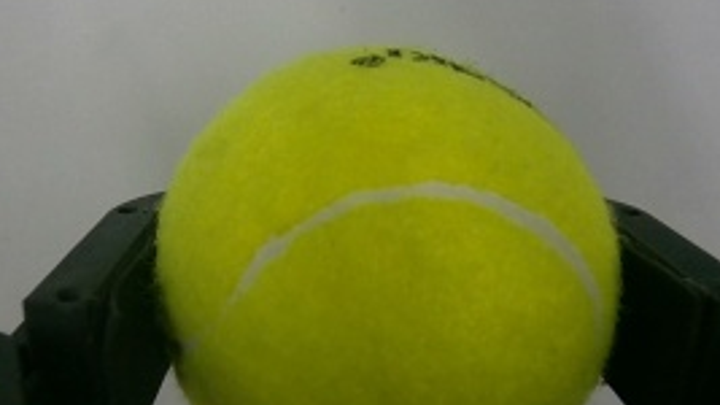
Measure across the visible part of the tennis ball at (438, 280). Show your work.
Actual size ≈ 6.0 cm
Edge pixels: (160, 280), (618, 280)
Apparent size = 618 - 160 = 458 px
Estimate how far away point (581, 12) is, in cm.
13.2
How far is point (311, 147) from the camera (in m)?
0.068
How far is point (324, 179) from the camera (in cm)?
6.5
